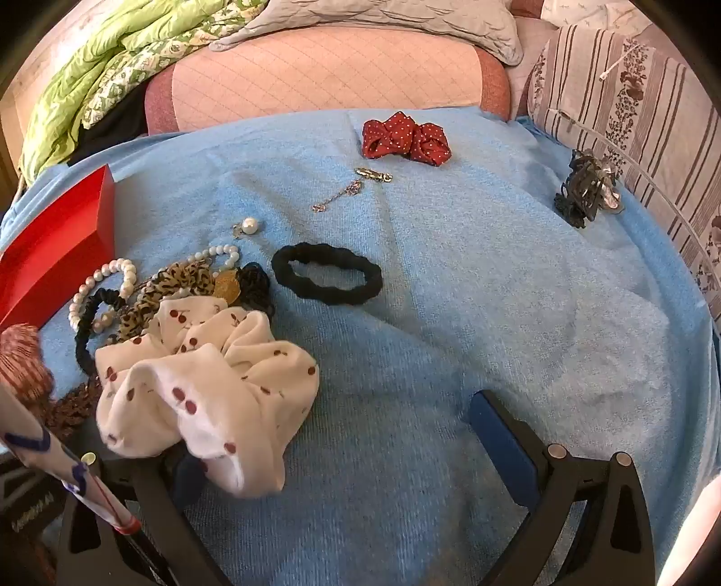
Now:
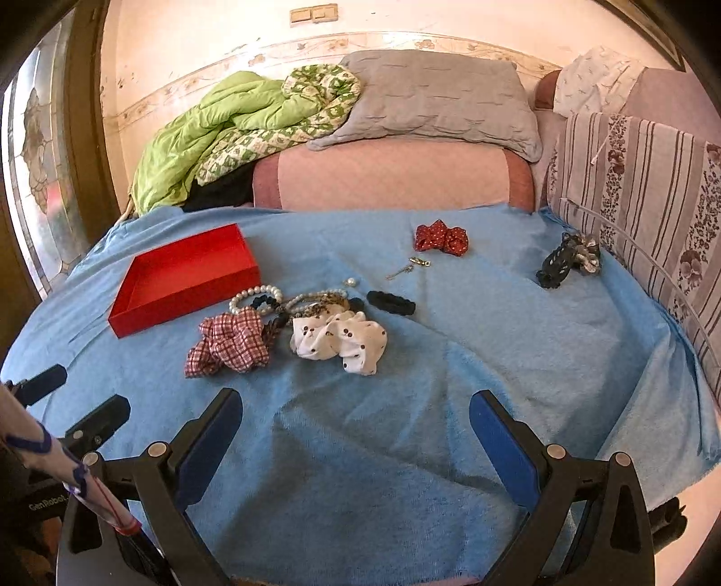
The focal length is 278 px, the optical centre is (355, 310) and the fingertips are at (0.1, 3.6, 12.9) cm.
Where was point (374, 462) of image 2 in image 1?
out of view
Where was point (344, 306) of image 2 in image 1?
[225, 295]
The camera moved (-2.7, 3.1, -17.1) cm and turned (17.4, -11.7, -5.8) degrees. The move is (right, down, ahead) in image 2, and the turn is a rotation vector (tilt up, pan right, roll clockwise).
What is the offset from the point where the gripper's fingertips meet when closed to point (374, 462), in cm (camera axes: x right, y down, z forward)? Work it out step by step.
Same point in image 1: out of view, so can't triangulate
Depth by eye ≈ 16.5 cm
Right of the camera ≈ 1.3 cm
Down from the camera ≈ 10.1 cm
From the fingertips = (right, down, depth) − fingertips = (1.3, 10.1, 16.5) − (0.1, 3.6, 12.9) = (1.2, 6.5, 3.6) cm
Between the fingers? no
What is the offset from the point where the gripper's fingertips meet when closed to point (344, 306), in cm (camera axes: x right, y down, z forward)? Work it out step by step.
Same point in image 1: (225, 295)
Lens distortion: small
Corrected for the turn = (225, 295) rotated by (-17.4, 11.7, 5.8) degrees = (285, 369)
Disparity in y = 369 − 306 = 63 px
Pixels from centre = 369 − 310 = 59 px
Depth = (focal length × move down − pixels from centre × move ahead) ÷ disparity = (278 × 3.1 − 59 × (-17.1)) ÷ 63 = (861.8 − (-1008.9)) ÷ 63 = 1870.7 ÷ 63 = 29.7 cm
Right of the camera = (x − centre x) × depth ÷ focal length = (344 − 355) × 29.7 ÷ 278 = -1.2 cm
Down from the camera = (y − centre y) × depth ÷ focal length = (306 − 310) × 29.7 ÷ 278 = -0.4 cm
From the fingertips = (right, down, depth) − fingertips = (-1.2, -0.4, 29.7) − (0.1, 3.6, 12.9) = (-1.3, -4.0, 16.8) cm
Between the fingers? no
